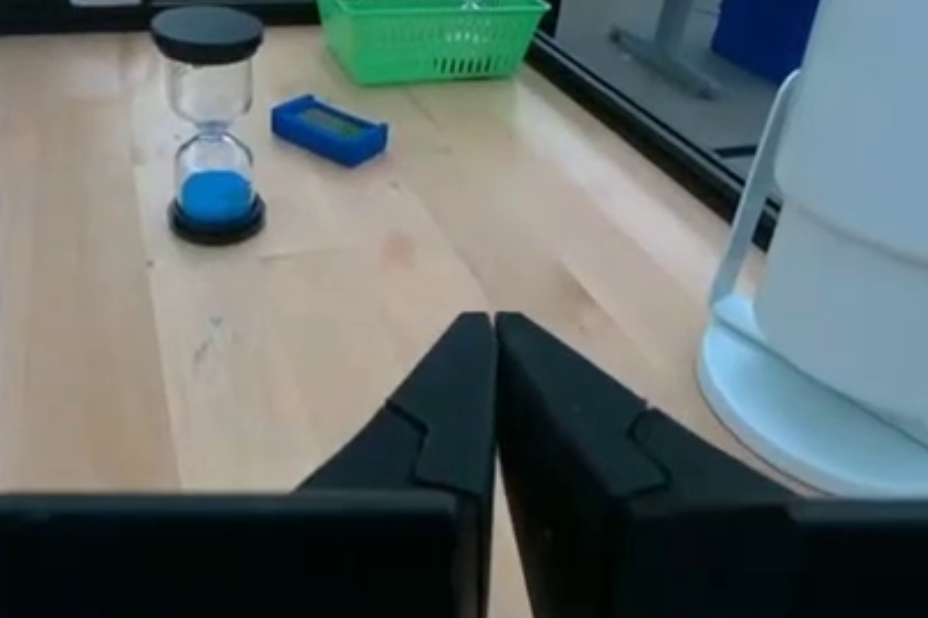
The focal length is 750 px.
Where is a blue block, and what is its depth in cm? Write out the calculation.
Pixel: (328, 134)
Edge pixels: (271, 108), (383, 151)
Span in the image = √((383 - 271)² + (151 - 108)²) = 120 px
Physical span ≈ 7.2 cm
Distance = focal length · physical span / span in the image = 750 · 7.2 / 120 = 45.0 cm
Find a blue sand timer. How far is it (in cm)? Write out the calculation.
Pixel: (213, 125)
Edge pixels: (206, 7), (209, 242)
Span in the image = √((209 - 206)² + (242 - 7)²) = 235 px
Physical span ≈ 10.6 cm
Distance = focal length · physical span / span in the image = 750 · 10.6 / 235 = 33.8 cm
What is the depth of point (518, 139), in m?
0.475
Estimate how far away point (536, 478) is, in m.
0.077
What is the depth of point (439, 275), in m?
0.348
